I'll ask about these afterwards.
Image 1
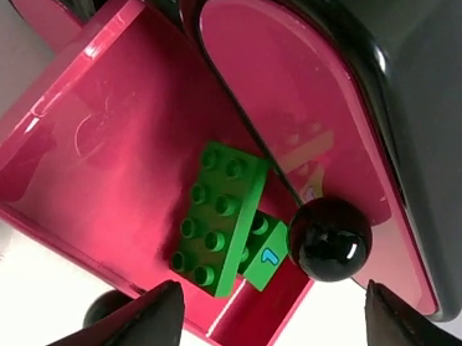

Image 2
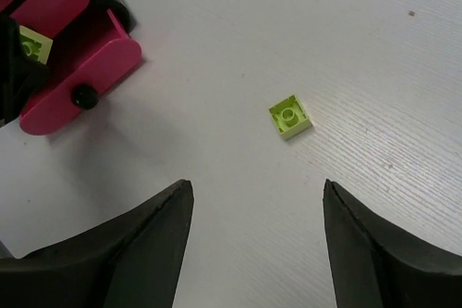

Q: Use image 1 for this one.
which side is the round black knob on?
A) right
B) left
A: A) right
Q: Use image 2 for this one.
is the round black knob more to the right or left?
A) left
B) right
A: A) left
